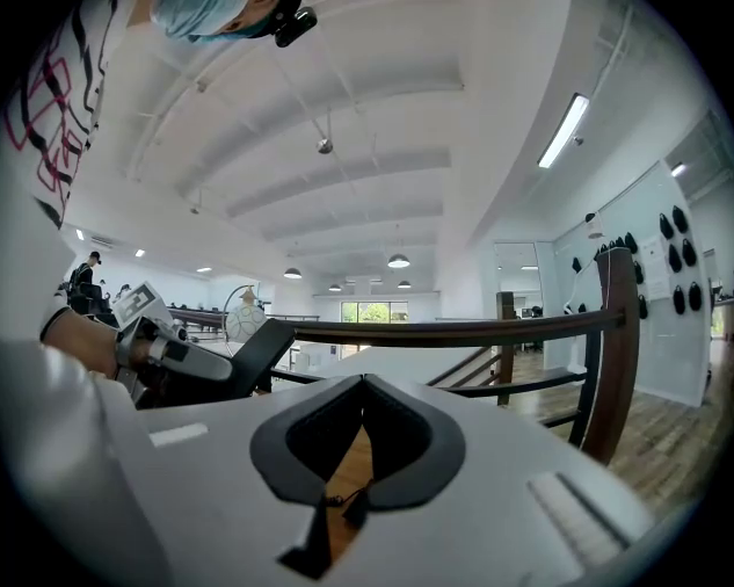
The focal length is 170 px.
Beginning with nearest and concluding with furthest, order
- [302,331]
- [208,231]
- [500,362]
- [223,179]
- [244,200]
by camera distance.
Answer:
[302,331] → [500,362] → [223,179] → [244,200] → [208,231]

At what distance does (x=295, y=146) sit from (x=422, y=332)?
3523 millimetres

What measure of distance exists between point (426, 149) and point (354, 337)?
11.223ft

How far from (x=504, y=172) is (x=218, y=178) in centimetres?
484.3

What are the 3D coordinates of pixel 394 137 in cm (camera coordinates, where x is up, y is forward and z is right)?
(254.3, 227.2, 46.2)

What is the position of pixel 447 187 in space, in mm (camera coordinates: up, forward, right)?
(2258, 3213, 1714)

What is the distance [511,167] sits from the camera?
1.008 meters

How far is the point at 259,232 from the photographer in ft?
15.592

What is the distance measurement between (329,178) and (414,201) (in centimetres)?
197.3

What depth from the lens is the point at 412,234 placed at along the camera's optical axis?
4.921 metres

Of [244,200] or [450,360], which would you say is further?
[244,200]

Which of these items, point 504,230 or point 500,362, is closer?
point 500,362

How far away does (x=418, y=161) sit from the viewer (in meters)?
2.730

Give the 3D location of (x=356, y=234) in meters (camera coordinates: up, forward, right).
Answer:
(1.719, 4.978, -0.306)

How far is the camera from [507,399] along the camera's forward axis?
1452 mm

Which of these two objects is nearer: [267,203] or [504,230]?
[504,230]

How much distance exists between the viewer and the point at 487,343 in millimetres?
506

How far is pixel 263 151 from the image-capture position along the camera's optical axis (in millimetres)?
2325

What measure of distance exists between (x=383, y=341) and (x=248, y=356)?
46.1 centimetres

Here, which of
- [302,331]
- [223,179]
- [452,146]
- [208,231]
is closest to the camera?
[302,331]

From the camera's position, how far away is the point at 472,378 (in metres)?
1.682

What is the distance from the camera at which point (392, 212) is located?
4193mm

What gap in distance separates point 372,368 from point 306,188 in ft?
12.039
